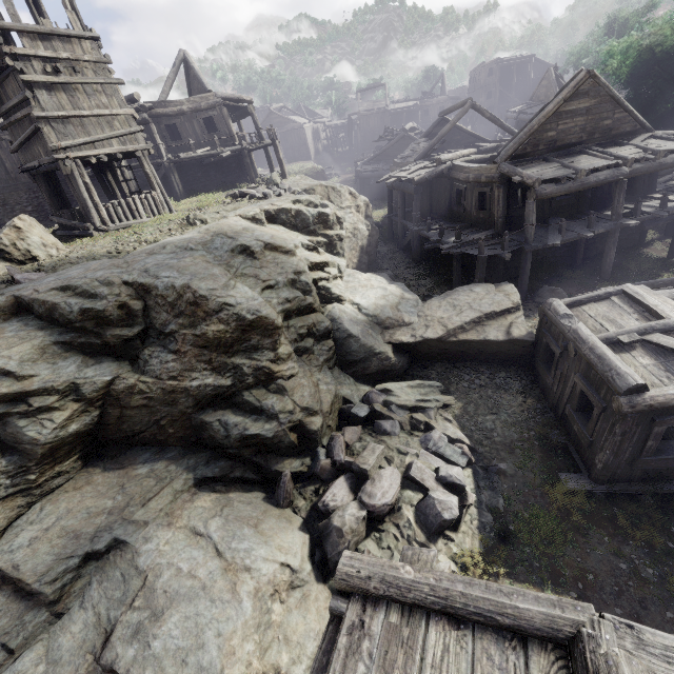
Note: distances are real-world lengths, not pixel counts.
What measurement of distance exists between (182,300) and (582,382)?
10.4 m

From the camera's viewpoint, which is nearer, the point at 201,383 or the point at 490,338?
the point at 201,383

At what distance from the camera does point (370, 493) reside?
313 inches

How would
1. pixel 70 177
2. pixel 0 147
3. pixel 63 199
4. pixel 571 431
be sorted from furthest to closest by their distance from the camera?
pixel 0 147
pixel 63 199
pixel 70 177
pixel 571 431

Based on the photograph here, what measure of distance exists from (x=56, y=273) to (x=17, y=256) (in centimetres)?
324

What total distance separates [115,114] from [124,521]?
14965 mm

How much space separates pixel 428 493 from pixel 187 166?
79.3ft

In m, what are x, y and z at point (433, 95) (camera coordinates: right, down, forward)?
(16.33, -40.97, 57.12)

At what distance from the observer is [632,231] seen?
62.7 feet

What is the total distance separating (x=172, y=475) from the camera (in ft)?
27.9

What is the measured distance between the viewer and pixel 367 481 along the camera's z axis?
8453 mm

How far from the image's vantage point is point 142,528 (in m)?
7.51

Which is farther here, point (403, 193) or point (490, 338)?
point (403, 193)

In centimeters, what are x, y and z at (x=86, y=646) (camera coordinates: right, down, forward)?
(-456, 564, 614)

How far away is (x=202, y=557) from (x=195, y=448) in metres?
2.89

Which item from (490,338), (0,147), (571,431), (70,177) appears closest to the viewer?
(571,431)

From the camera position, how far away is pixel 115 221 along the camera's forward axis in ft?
46.1

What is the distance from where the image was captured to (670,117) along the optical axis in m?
23.7

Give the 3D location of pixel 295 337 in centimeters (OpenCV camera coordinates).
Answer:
(-131, 2, 1060)

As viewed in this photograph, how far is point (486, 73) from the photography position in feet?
163

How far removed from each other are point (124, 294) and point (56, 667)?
7144mm

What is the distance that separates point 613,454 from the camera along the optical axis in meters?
7.95

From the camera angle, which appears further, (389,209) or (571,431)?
(389,209)
